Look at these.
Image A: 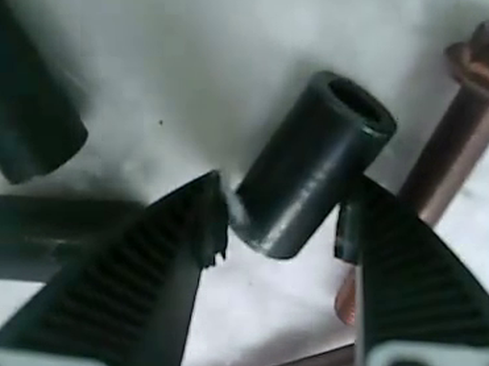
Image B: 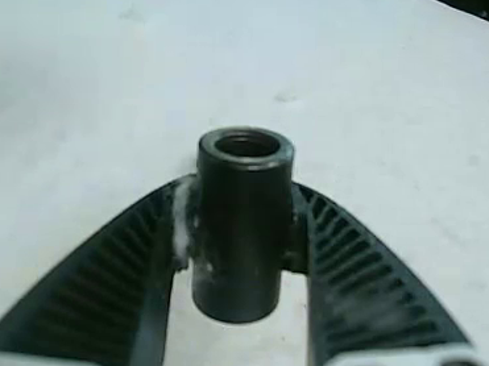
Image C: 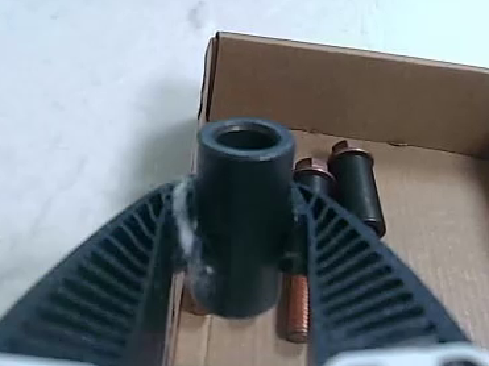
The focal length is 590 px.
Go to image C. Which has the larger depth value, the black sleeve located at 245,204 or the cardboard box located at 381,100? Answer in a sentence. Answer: As for the black sleeve located at 245,204 and the cardboard box located at 381,100, the farther away is the cardboard box.
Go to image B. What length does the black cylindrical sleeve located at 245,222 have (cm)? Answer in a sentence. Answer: The real-world length of the black cylindrical sleeve located at 245,222 comes to approximately 4.2 cm.
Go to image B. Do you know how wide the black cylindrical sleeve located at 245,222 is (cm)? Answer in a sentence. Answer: From the image, the width of the black cylindrical sleeve located at 245,222 is estimated at 1.9 cm.
